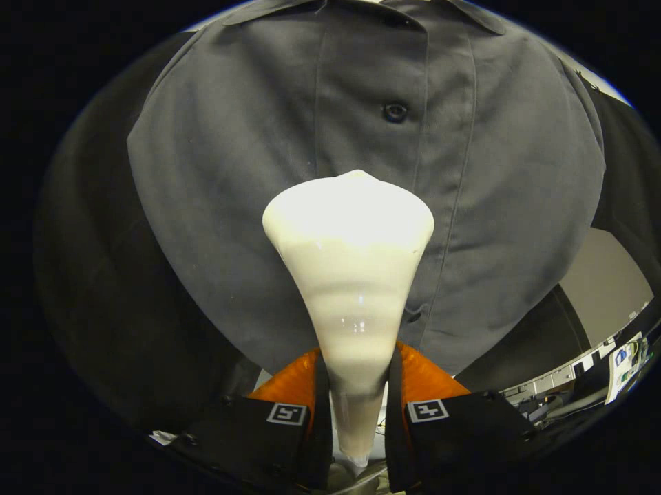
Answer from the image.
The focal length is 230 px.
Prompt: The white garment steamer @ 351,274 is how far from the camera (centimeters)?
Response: It's 11.1cm away.

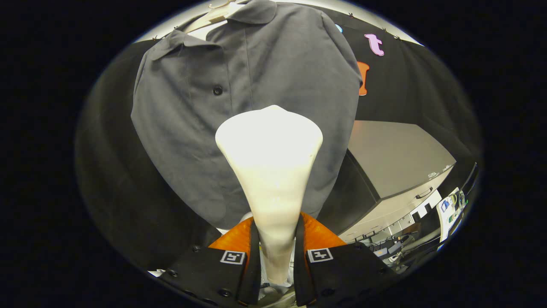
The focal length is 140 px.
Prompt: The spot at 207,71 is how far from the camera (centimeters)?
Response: It's 15.7cm away.

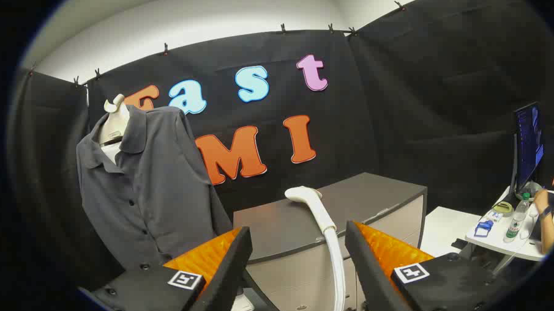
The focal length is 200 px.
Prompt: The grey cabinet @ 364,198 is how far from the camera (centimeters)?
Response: It's 55.3cm away.

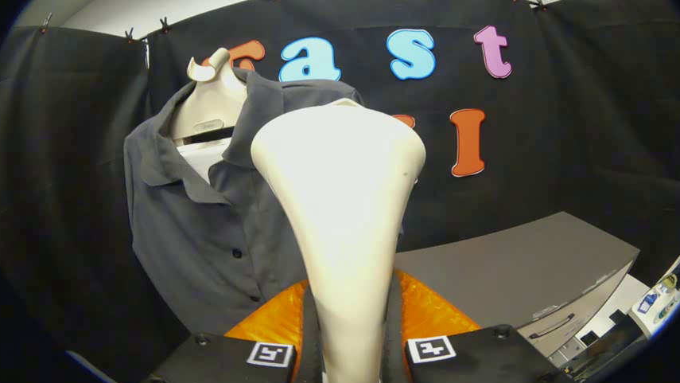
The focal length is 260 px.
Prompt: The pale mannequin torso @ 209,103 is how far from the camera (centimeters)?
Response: It's 34.0cm away.

